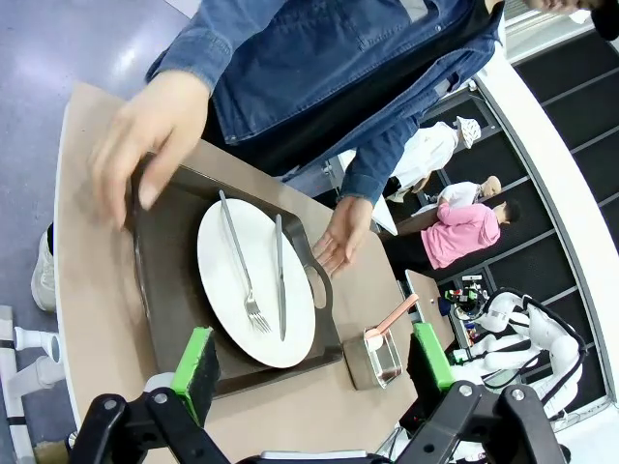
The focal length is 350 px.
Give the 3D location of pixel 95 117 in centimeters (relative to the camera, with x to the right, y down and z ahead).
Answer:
(-25.8, -14.5, 35.4)

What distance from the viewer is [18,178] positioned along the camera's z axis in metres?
0.920

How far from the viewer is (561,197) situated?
3374 mm

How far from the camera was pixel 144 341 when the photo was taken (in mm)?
306

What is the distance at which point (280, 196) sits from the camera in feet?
2.346

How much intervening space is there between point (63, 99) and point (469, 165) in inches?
172.74

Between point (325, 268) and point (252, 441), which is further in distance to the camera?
point (325, 268)

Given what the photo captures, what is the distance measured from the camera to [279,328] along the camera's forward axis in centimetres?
49.2

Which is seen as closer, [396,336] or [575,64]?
[396,336]

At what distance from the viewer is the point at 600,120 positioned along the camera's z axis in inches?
122.16

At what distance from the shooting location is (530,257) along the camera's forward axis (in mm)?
3753

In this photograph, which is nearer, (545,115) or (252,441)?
(252,441)

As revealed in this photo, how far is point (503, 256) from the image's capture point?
155.75 inches

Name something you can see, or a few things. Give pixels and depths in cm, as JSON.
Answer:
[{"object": "tray", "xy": [165, 290], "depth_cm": 35.6}]

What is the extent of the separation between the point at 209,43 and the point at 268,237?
1.050 feet

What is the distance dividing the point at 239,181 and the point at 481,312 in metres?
1.081

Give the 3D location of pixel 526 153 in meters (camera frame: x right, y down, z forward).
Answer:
(2.674, -1.033, 3.659)

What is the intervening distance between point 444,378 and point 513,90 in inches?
191.86
